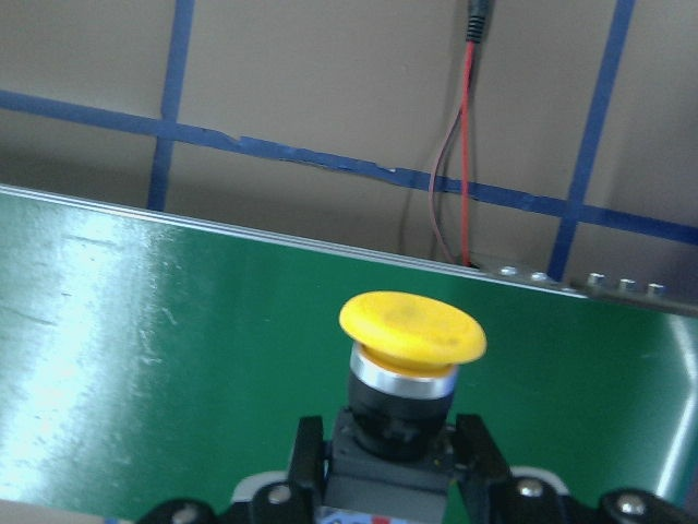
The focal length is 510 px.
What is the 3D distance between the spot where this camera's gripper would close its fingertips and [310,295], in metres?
0.09

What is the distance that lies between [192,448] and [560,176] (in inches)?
9.63

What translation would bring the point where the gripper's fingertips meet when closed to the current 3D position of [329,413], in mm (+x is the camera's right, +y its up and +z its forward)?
(-22, -14, 82)

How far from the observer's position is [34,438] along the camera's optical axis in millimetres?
243

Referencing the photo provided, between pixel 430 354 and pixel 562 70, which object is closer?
pixel 430 354

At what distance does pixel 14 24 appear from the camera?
0.916ft

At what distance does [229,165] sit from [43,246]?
0.10 m

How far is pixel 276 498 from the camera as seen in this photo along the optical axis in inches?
4.32

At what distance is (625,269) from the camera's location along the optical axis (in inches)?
11.76

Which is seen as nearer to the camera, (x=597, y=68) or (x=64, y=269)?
(x=64, y=269)

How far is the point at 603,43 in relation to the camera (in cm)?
27.8

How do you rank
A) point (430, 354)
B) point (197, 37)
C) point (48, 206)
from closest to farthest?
point (430, 354)
point (48, 206)
point (197, 37)

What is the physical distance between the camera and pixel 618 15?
0.28 meters

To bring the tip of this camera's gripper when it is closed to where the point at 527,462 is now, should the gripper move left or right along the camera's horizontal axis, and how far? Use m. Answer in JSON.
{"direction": "right", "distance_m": 0.073}

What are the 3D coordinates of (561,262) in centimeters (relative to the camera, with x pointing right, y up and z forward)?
(12.3, 0.0, 29.9)

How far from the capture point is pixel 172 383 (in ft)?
0.79

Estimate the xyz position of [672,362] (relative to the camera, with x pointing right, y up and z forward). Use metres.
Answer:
(0.149, -0.047, 0.235)

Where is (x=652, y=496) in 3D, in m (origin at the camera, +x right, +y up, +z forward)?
(0.063, -0.049, 0.105)

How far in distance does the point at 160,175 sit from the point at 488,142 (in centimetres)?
18.8

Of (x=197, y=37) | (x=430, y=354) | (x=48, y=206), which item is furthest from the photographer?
(x=197, y=37)

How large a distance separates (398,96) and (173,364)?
0.604ft

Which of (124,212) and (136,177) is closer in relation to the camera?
(124,212)

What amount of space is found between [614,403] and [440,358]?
149 mm

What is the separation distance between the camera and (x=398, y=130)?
0.29 meters

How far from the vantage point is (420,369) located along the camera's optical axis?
139mm

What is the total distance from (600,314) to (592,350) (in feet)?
0.06

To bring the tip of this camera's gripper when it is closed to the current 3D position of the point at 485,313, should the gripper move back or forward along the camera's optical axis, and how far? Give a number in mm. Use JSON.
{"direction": "forward", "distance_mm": 72}
